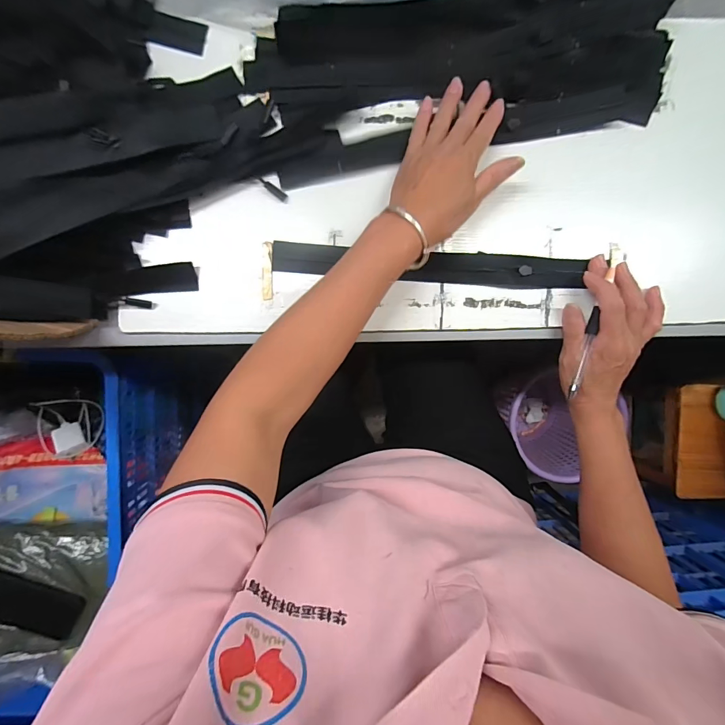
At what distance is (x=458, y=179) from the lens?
13.19 inches

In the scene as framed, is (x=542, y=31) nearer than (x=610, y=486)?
Yes

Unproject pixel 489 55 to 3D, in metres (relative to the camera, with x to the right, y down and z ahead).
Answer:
(0.121, -0.292, 0.361)

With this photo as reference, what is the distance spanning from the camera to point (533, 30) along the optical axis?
351mm

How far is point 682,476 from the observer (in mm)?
732

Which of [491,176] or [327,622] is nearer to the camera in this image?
[327,622]

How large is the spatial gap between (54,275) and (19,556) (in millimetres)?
573

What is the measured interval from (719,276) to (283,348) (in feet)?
1.727

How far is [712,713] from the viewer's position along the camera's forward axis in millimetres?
176

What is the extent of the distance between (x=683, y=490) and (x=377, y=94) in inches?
34.15

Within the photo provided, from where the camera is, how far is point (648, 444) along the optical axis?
3.654 feet

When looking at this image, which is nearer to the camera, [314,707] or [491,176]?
[314,707]

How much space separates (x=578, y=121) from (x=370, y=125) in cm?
21.3

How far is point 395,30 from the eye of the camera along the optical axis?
1.190ft

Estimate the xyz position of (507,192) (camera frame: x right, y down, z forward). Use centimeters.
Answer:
(15.4, -18.1, 40.3)

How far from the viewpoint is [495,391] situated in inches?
39.98

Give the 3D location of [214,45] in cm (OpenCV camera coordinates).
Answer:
(-14.9, -31.8, 38.1)

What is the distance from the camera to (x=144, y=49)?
1.233 feet

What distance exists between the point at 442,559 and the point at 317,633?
0.114 meters

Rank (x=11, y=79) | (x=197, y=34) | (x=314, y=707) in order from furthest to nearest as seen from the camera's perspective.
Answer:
1. (x=197, y=34)
2. (x=11, y=79)
3. (x=314, y=707)

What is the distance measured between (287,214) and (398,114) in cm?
15.3

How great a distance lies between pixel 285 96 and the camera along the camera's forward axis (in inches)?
15.06

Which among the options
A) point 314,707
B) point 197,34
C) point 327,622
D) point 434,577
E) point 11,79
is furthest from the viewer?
point 197,34
